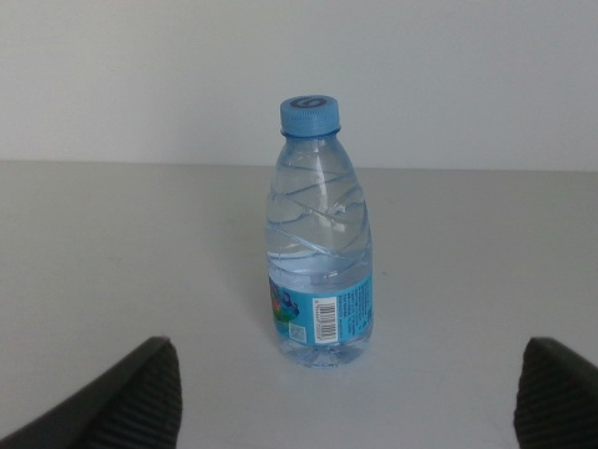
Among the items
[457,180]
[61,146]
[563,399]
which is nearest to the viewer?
[563,399]

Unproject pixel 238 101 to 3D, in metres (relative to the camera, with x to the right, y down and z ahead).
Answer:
(-0.067, -0.136, 0.627)

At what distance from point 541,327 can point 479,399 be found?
0.293ft

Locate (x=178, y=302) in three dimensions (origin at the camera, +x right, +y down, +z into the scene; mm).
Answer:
(-92, 60, 433)

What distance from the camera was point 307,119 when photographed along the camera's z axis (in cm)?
30.1

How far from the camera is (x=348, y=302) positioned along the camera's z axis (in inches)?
13.13

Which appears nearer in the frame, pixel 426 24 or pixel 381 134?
pixel 426 24

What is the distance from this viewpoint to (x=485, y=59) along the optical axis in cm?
57.0

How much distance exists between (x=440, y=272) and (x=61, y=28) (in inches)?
18.65

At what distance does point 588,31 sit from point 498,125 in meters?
0.120

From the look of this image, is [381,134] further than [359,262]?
Yes

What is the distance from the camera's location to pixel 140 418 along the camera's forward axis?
0.320 feet

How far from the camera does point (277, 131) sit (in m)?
0.638

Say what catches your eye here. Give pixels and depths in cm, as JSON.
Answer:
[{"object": "bottle", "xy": [319, 237], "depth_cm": 31.7}]

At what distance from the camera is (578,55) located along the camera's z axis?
0.557 meters

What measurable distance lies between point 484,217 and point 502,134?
0.404ft

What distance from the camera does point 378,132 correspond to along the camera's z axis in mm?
623

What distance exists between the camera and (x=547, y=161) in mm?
615
